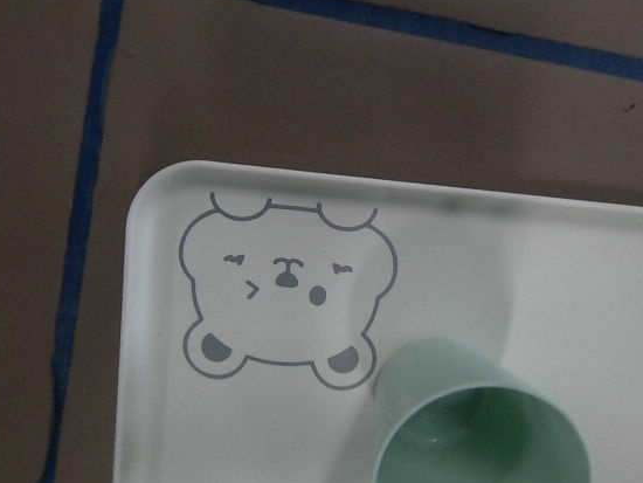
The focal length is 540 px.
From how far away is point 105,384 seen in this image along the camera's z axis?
0.873 feet

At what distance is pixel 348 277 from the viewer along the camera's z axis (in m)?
0.258

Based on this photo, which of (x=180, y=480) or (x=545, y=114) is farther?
(x=180, y=480)

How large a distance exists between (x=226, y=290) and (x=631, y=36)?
22.1 centimetres

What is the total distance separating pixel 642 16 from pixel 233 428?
273 mm

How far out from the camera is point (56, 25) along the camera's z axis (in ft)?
0.797

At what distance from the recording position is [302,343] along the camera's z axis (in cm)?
26.3

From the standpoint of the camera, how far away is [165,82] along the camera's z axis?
246 millimetres

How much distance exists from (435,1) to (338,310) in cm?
14.9

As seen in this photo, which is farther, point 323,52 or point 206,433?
point 206,433

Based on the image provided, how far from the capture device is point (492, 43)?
24.4 cm

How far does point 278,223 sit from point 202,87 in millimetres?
71

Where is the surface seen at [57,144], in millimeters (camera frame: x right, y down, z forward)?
(-122, -45, 250)

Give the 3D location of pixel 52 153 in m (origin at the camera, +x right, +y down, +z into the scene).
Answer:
(-0.125, -0.041, 0.251)

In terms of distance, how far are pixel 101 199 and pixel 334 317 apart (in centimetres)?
12.3

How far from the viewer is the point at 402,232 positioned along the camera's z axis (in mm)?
255

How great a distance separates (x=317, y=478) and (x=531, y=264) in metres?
0.149

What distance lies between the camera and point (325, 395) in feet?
0.875

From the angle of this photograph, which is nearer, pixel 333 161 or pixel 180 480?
pixel 333 161

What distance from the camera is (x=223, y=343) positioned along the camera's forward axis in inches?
10.34

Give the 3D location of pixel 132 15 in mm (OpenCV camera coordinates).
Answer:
(-85, -101, 242)
